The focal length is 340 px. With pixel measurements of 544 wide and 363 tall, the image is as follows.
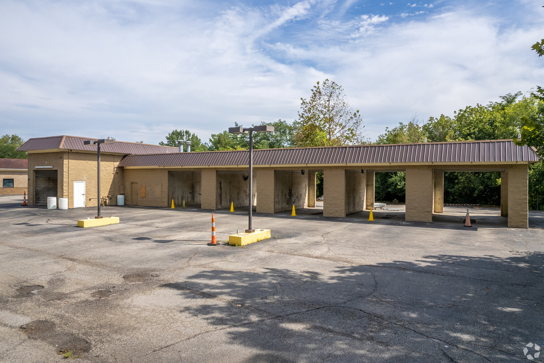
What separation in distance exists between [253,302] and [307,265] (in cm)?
306

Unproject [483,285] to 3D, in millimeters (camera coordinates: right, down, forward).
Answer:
(4885, 2395, 7805)

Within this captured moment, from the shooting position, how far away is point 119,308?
6430mm

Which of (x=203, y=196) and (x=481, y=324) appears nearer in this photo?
(x=481, y=324)

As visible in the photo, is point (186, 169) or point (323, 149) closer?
point (323, 149)

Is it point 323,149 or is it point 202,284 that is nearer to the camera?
point 202,284

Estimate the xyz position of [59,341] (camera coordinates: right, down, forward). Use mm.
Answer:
(-3238, 2435, 5148)

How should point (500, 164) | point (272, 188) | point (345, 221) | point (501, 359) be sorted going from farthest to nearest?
1. point (272, 188)
2. point (345, 221)
3. point (500, 164)
4. point (501, 359)

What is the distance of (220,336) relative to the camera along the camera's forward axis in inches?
208

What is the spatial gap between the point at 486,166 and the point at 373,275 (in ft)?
41.7

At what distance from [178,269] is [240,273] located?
1755 millimetres

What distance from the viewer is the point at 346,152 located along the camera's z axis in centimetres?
2012

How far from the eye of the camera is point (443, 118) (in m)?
43.9

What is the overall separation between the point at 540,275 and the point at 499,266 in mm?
998

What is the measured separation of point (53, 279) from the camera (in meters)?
8.22

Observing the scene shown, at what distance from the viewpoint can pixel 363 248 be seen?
11.6 metres

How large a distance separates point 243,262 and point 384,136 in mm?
42136

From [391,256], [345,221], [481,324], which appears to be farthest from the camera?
[345,221]

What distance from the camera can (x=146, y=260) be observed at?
9922mm

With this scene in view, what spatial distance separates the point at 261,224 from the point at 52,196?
21840 millimetres

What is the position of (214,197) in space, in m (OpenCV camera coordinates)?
(-4.25, 1.19, 24.91)

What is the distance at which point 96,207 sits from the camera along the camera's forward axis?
1065 inches

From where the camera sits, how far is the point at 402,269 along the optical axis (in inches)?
354
